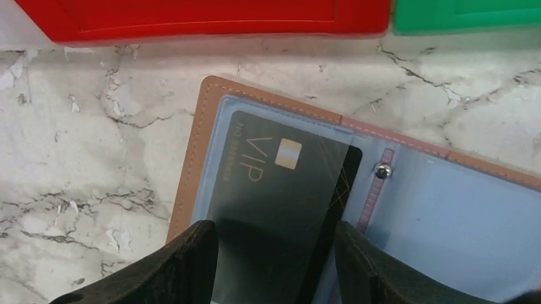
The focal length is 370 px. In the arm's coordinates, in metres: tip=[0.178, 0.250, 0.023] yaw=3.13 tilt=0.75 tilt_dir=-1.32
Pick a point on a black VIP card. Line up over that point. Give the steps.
Black VIP card: pixel (289, 168)
Spot straight below the gripper: (278, 225)
Error right in the picture ≈ 0.005 m
Error up in the picture ≈ 0.024 m
Picture right, in the arm's axes = (cos(yaw), sin(yaw)) = (cos(3.13), sin(3.13)) = (-1.000, 0.012)
Picture up, in the arm's axes = (-sin(yaw), cos(yaw)) = (-0.012, -1.000)
Move = error right × picture right + error up × picture up = 0.005 × (-1.000, 0.012) + 0.024 × (-0.012, -1.000) = (-0.005, -0.024) m
Goal = tip + move = (0.178, 0.250) + (-0.005, -0.024) = (0.173, 0.226) m
Length of the move = √((-0.005)² + (-0.024)²) = 0.025 m
Already lined up (within 0.02 m)? 0.025 ≥ 0.02, so no
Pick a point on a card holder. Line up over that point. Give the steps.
Card holder: pixel (487, 226)
Spot straight below the gripper: (278, 225)
Error right in the picture ≈ 0.082 m
Error up in the picture ≈ 0.003 m
Picture right, in the arm's axes = (cos(yaw), sin(yaw)) = (cos(3.13), sin(3.13)) = (-1.000, 0.012)
Picture up, in the arm's axes = (-sin(yaw), cos(yaw)) = (-0.012, -1.000)
Move = error right × picture right + error up × picture up = 0.082 × (-1.000, 0.012) + 0.003 × (-0.012, -1.000) = (-0.082, -0.002) m
Goal = tip + move = (0.178, 0.250) + (-0.082, -0.002) = (0.096, 0.248) m
Length of the move = √((-0.082)² + (-0.002)²) = 0.082 m
Already lined up (within 0.02 m)? 0.082 ≥ 0.02, so no
